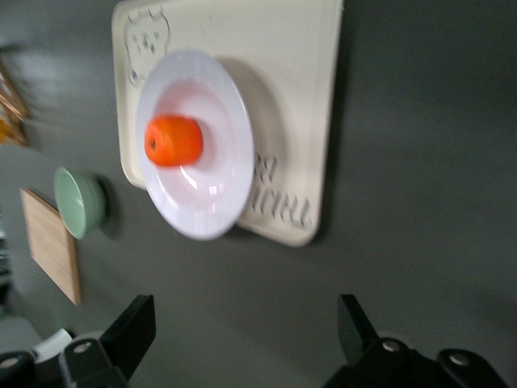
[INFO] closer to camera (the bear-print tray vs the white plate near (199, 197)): bear-print tray
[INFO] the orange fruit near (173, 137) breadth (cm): 6.8
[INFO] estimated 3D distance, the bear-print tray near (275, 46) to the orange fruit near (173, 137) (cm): 15.1
